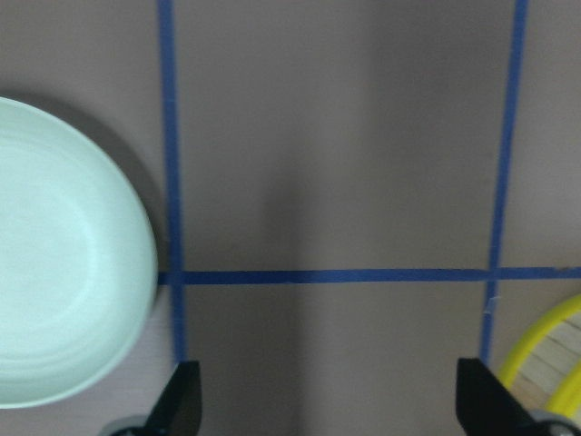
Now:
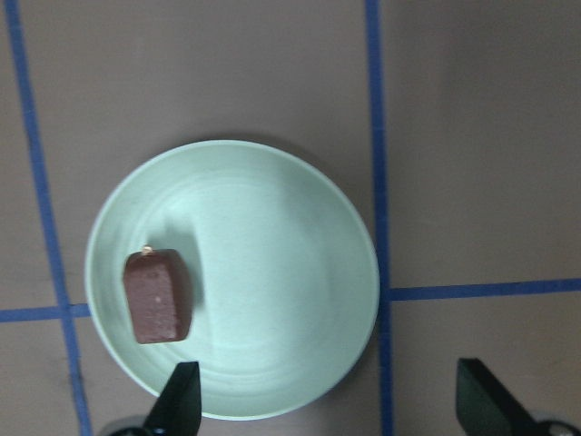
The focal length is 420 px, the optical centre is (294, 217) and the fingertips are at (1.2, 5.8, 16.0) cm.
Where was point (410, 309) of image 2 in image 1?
[205, 294]
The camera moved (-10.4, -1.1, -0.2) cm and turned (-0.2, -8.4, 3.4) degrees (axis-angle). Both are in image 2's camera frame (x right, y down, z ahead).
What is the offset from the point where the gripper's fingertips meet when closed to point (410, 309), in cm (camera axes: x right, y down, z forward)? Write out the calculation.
Same point in image 1: (205, 294)
Lens distortion: small
With the camera's turn undone = (205, 294) rotated by (0.2, 8.4, -3.4) degrees = (272, 294)
Parallax in x = 272 - 410 = -138 px
Pixels from centre = 272 - 294 = -22 px
Depth = (focal length × move right - pixels from centre × move ahead) / parallax = (420 × (-10.4) - (-22) × (-0.2)) / (-138) = (-4368 - 4.4) / (-138) = -4372.4 / (-138) = 31.7 cm
Right of the camera = (x - centre x) × depth / focal length = (410 - 294) × 31.7 / 420 = 8.8 cm
Down from the camera = (y - centre y) × depth / focal length = (309 - 217) × 31.7 / 420 = 6.9 cm
Offset = (right, down, depth) - fingertips = (8.8, 6.9, 31.7) - (1.2, 5.8, 16.0) = (7.6, 1.1, 15.7) cm
Between the fingers? no
